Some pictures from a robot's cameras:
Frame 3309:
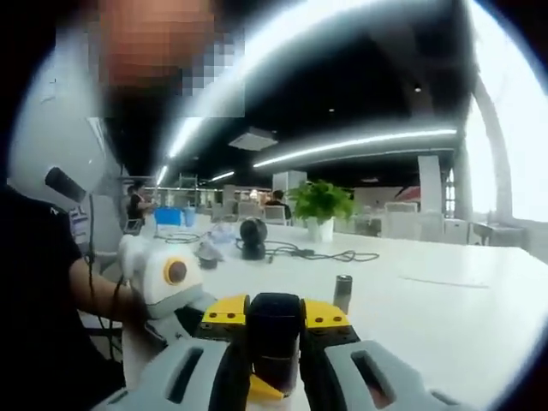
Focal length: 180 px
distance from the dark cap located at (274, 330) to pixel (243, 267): 45.2 centimetres
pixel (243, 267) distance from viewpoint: 50.9 centimetres
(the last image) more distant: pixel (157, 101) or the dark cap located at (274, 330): pixel (157, 101)
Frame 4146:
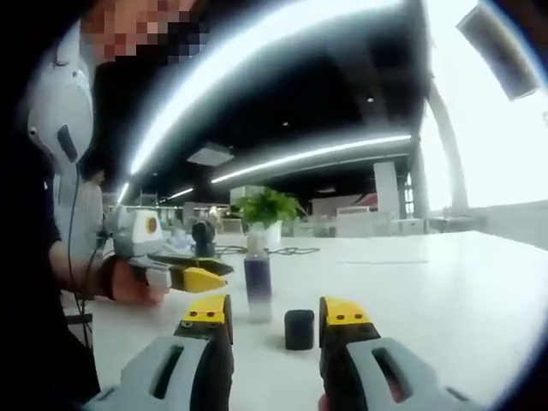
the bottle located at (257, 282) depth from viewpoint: 20.2 centimetres
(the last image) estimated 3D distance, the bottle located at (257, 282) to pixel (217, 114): 317.4 centimetres
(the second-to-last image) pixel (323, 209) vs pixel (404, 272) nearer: pixel (404, 272)
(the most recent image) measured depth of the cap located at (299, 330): 14.8 centimetres
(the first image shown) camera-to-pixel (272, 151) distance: 473.1 centimetres
